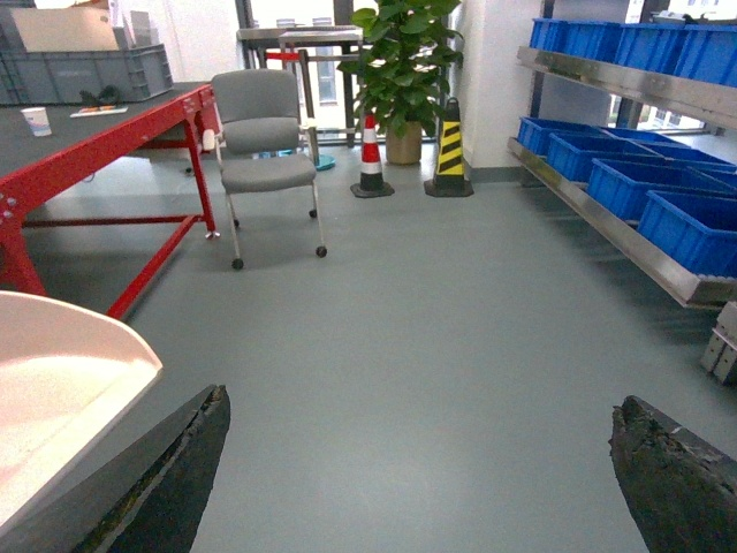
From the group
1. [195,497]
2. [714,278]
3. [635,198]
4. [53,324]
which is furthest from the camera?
[635,198]

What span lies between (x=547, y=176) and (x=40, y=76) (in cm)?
260.0

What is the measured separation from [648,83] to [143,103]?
7.050 feet

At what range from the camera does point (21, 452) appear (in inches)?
10.32

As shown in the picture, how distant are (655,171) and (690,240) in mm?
753

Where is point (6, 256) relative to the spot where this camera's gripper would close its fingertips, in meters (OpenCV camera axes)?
(-0.978, -0.099, 1.085)

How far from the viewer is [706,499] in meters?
0.072

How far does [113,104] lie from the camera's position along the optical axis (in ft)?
6.902

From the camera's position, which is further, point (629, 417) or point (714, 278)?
point (714, 278)

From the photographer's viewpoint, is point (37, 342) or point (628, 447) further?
point (37, 342)

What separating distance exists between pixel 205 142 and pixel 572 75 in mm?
1861

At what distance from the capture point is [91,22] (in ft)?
6.808

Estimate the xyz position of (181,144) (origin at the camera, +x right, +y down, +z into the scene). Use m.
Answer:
(-1.051, -0.752, 2.439)

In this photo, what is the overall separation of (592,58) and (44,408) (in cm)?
244.5

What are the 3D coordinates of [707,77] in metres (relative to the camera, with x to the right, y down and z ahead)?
(1.034, -0.654, 1.439)

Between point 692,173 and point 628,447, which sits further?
point 692,173

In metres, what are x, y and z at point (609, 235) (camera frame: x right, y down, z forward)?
(0.979, -0.212, 1.941)

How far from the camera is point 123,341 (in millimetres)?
304

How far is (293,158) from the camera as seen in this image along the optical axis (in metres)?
2.493

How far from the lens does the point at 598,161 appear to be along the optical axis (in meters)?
2.114

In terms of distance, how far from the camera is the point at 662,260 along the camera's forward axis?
1.639 metres

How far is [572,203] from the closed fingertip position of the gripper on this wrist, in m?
2.406

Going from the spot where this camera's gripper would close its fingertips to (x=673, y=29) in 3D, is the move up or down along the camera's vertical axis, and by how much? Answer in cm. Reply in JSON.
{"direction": "up", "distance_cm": 91.3}

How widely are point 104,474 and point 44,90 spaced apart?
2.789 meters

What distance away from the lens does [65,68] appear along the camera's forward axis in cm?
212.9

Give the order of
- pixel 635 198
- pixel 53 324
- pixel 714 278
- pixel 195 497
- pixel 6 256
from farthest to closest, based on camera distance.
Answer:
pixel 635 198
pixel 714 278
pixel 6 256
pixel 53 324
pixel 195 497

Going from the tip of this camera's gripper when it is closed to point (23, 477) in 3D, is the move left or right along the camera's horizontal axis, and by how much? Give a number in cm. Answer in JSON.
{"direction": "left", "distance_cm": 18.8}
